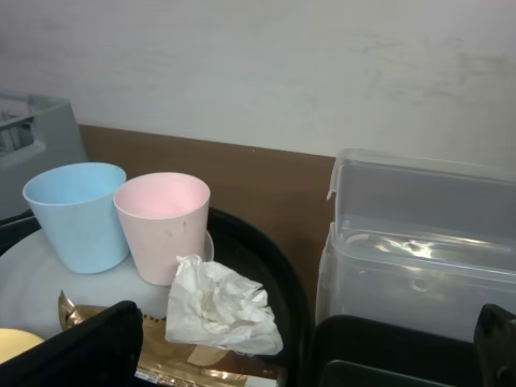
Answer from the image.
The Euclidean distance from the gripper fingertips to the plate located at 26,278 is 33 centimetres.
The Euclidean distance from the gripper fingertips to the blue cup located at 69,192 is 31 centimetres.
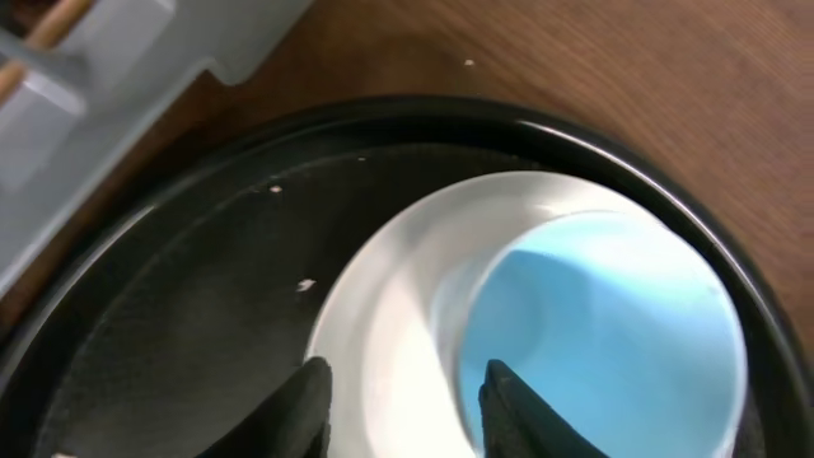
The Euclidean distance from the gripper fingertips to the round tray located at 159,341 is 12 centimetres.
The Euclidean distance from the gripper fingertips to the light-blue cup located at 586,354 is 8 centimetres.
